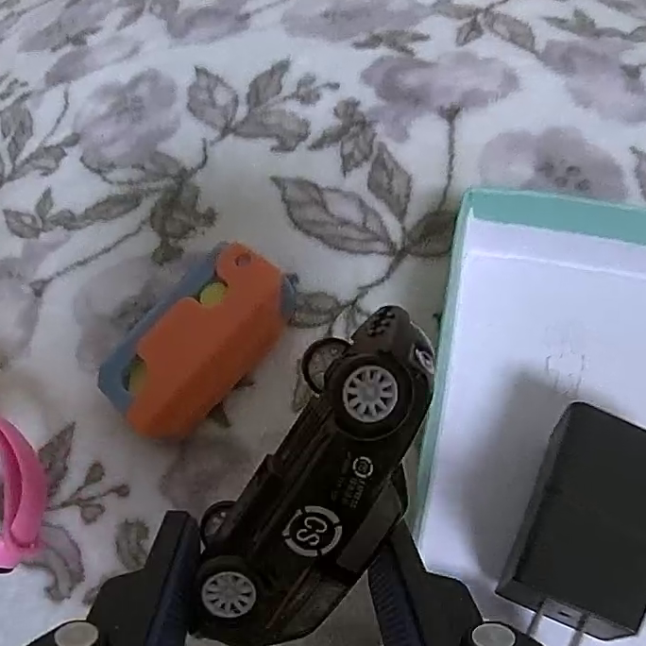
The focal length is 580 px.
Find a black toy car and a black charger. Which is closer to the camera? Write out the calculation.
Black toy car: at (324, 475), depth ~ 10.2 cm
Black charger: at (598, 532), depth ~ 12.3 cm
Comparison: 10.2 < 12.3
Answer: black toy car
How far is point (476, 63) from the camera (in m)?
0.24
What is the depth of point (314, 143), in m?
0.24
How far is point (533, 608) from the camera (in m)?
0.14
